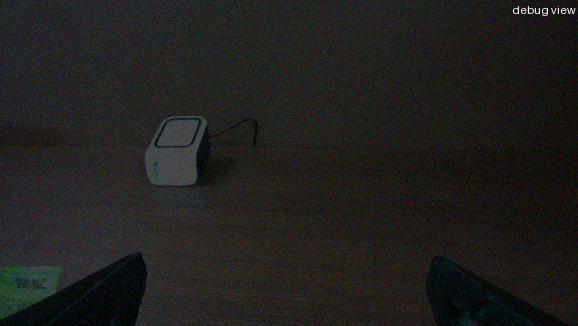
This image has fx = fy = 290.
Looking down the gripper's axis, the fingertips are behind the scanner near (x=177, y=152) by 37.6 cm.
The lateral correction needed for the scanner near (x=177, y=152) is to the left.
